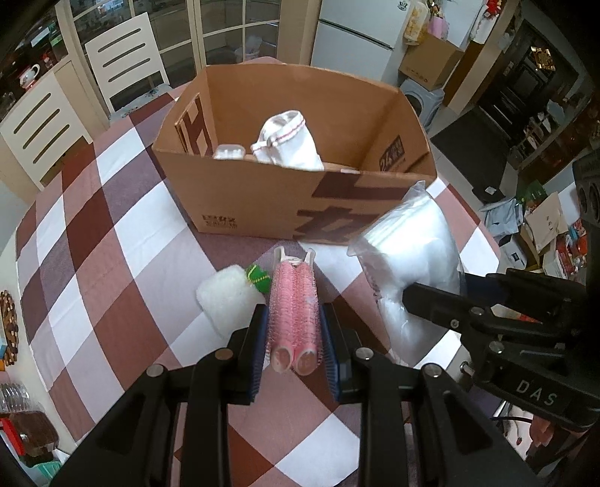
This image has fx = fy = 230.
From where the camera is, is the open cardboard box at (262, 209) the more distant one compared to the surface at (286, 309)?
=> yes
